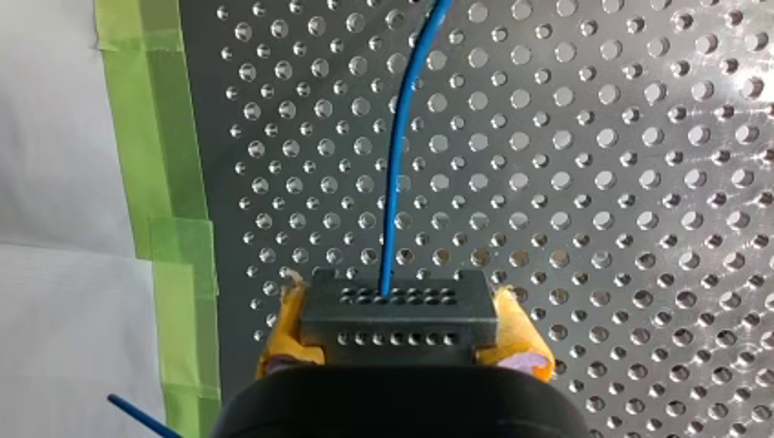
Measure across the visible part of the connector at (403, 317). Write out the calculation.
Physical size ≈ 4.0 cm
Opposite edges: (302, 317), (495, 317)
Apparent size = 495 − 302 = 193 px
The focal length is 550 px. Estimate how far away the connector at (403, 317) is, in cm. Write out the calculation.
Depth = focal length × physical size ÷ apparent size = 550 × 4.0 ÷ 193 = 11.4 cm
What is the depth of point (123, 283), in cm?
34.1
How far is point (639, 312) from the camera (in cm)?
28.0
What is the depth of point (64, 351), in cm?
36.9
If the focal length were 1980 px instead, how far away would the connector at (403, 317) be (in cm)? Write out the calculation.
Depth = focal length × physical size ÷ apparent size = 1980 × 4.0 ÷ 193 = 41.0 cm
